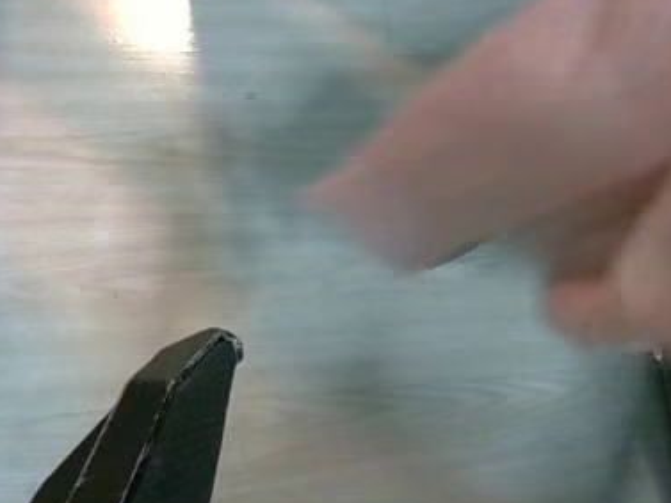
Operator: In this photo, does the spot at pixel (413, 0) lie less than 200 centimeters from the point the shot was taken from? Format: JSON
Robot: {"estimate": true}
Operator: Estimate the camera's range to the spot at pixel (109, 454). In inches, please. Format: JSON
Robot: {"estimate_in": 3.1}
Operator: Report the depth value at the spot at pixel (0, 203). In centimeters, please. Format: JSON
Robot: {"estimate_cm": 70.7}
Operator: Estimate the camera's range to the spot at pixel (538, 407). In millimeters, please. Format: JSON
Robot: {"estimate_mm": 739}
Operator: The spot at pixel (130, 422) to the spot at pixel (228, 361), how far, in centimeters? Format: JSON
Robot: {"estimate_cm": 2.9}
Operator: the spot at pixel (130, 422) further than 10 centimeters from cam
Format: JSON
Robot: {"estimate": false}
